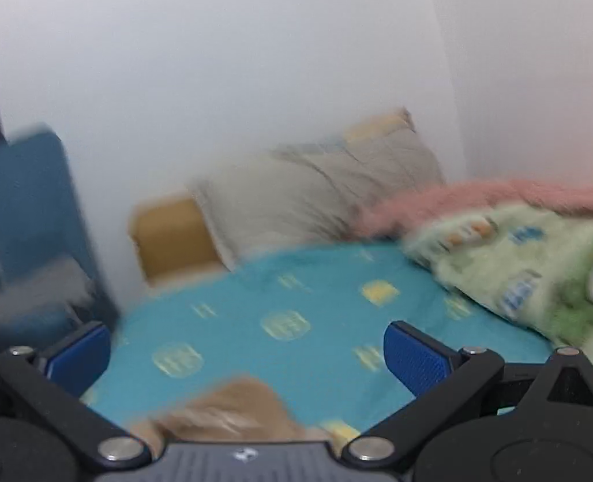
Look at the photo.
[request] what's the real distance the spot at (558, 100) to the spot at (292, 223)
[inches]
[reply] 29.3
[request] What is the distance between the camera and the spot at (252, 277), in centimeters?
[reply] 96.1
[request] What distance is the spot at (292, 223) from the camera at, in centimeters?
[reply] 115.0
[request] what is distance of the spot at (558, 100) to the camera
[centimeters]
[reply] 79.4
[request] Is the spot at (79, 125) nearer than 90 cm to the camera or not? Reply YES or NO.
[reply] NO
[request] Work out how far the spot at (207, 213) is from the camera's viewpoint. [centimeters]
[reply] 120.7
